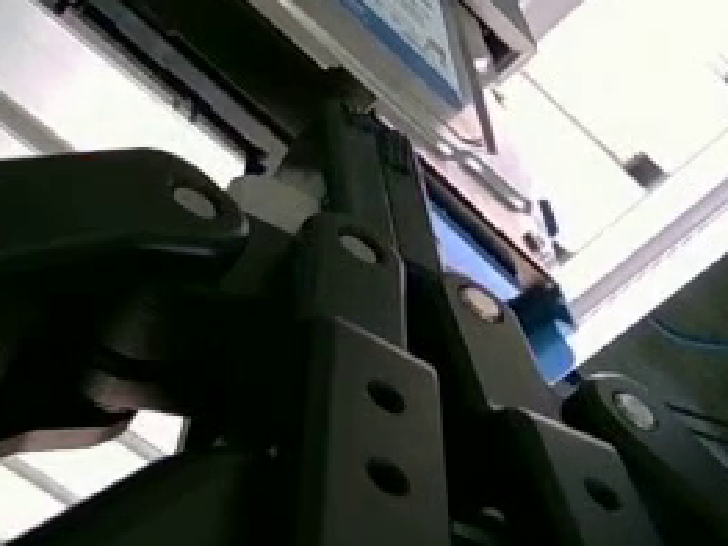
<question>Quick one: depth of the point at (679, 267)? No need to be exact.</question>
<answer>Roughly 37 centimeters from the viewpoint.</answer>
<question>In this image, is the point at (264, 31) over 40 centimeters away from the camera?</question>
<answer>no</answer>
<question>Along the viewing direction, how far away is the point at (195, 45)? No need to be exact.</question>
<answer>16 centimeters.</answer>
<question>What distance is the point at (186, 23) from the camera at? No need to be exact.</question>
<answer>Depth: 16 centimeters.</answer>
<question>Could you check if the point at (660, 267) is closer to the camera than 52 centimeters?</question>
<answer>yes</answer>
